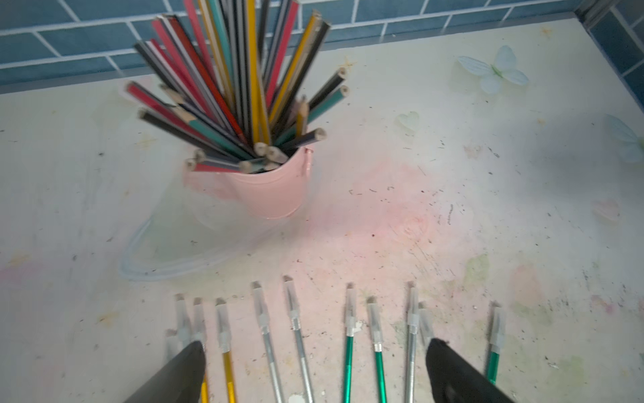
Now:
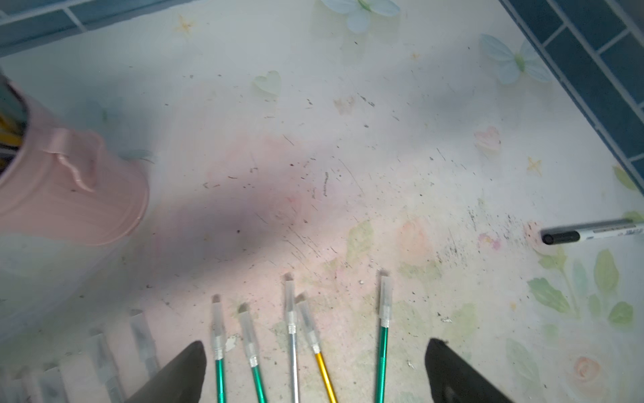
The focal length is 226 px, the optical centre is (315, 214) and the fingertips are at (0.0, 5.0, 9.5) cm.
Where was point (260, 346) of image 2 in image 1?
[382, 336]
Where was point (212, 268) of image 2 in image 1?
[348, 260]
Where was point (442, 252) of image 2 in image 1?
[554, 302]
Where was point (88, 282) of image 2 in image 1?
[255, 245]
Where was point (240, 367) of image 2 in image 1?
[363, 349]
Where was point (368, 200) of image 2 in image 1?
[487, 237]
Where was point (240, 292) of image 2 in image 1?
[369, 286]
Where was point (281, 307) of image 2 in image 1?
[402, 308]
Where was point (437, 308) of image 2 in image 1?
[545, 352]
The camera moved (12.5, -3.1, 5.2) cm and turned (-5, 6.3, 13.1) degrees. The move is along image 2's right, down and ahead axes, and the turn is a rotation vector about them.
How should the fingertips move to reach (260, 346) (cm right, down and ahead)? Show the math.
Same point in image 1: (382, 336)
Lens distortion: small
With the camera's turn undone = (382, 336) rotated by (5, -6.3, -13.1) degrees = (376, 294)
Disparity in x = 376 − 260 = 116 px
Pixels from centre = 376 − 315 = 61 px
Depth = (focal length × move right − pixels from centre × move ahead) / disparity = (226 × 12.5 − 61 × 5.2) / 116 = (2825 − 317.2) / 116 = 2507.8 / 116 = 21.6 cm
Right of the camera ≈ -5.2 cm
Down from the camera ≈ 11.8 cm
From the fingertips = (right, down, depth) − fingertips = (-5.2, 11.8, 21.6) − (0.0, 5.0, 9.5) = (-5.2, 6.8, 12.1) cm
Between the fingers? no
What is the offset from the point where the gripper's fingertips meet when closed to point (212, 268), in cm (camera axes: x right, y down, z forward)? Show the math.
Same point in image 1: (348, 260)
Lens distortion: small
With the camera's turn undone = (348, 260) rotated by (5, -6.3, -13.1) degrees = (330, 234)
Disparity in x = 330 − 212 = 118 px
Pixels from centre = 330 − 315 = 15 px
Depth = (focal length × move right − pixels from centre × move ahead) / disparity = (226 × 12.5 − 15 × 5.2) / 118 = (2825 − 78) / 118 = 2747 / 118 = 23.3 cm
Right of the camera ≈ -10.6 cm
Down from the camera ≈ 5.2 cm
From the fingertips = (right, down, depth) − fingertips = (-10.6, 5.2, 23.3) − (0.0, 5.0, 9.5) = (-10.6, 0.2, 13.8) cm
Between the fingers? no
